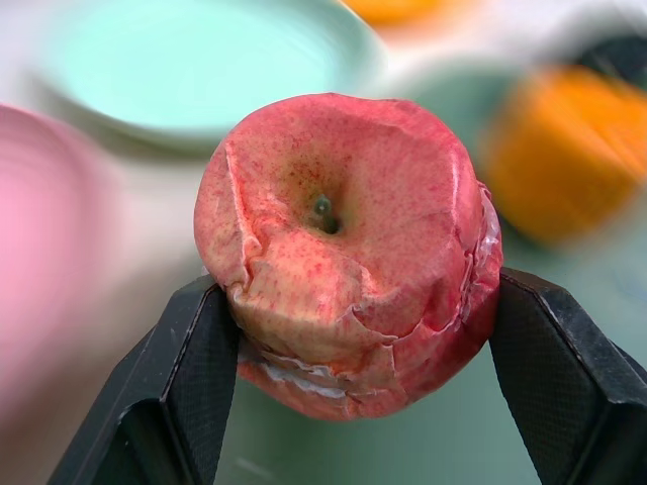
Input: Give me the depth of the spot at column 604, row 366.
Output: 6.2 centimetres.
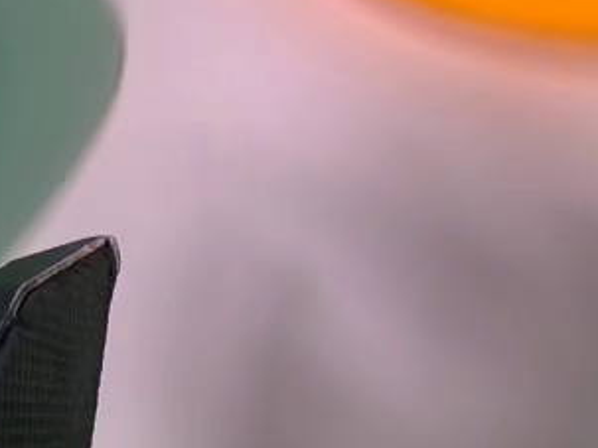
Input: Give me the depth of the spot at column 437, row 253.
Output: 15.6 centimetres.
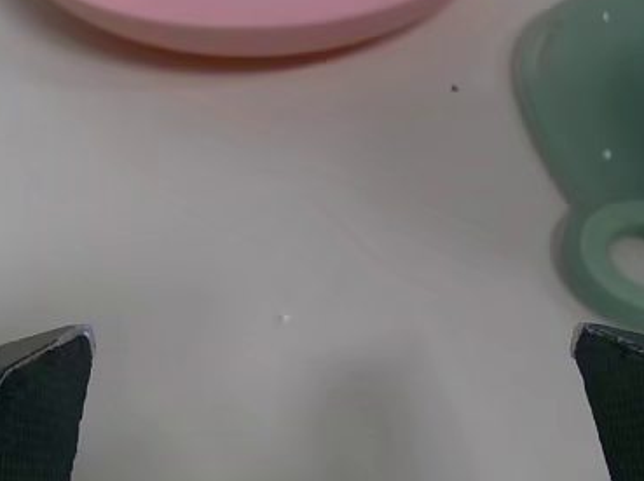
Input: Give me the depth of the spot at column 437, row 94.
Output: 22.1 centimetres.
